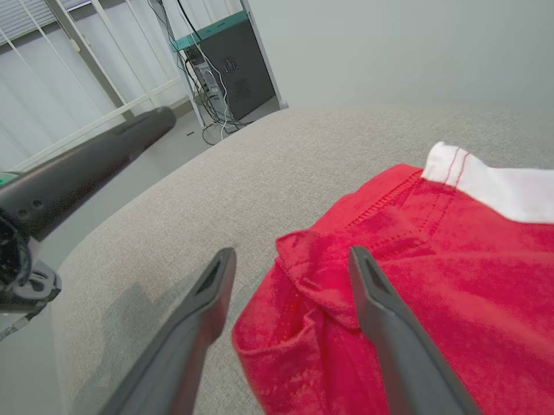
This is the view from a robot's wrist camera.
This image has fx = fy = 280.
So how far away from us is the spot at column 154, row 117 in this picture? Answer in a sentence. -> In camera coordinates, the spot at column 154, row 117 has a depth of 13.5 cm.
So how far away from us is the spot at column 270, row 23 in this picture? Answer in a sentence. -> In camera coordinates, the spot at column 270, row 23 has a depth of 85.7 cm.
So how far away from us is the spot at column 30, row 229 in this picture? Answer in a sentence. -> In camera coordinates, the spot at column 30, row 229 has a depth of 10.9 cm.
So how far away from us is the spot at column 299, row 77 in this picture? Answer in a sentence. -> In camera coordinates, the spot at column 299, row 77 has a depth of 87.8 cm.
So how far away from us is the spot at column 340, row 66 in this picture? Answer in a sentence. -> In camera coordinates, the spot at column 340, row 66 has a depth of 76.2 cm.
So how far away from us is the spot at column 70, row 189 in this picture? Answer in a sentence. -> In camera coordinates, the spot at column 70, row 189 has a depth of 11.4 cm.
